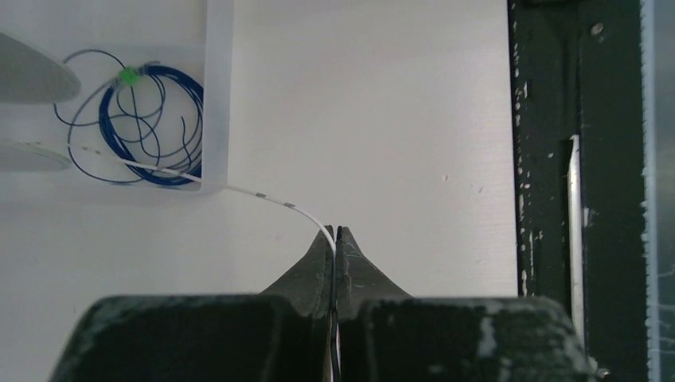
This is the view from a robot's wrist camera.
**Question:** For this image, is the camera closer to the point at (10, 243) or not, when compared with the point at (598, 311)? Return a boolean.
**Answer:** False

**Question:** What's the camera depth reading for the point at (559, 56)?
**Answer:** 34.3 cm.

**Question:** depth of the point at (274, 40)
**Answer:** 37.5 cm.

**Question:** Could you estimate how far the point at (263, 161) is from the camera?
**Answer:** 38.4 cm.

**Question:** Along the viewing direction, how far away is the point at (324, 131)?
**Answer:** 37.5 cm.

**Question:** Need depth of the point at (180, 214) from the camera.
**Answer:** 39.8 cm.

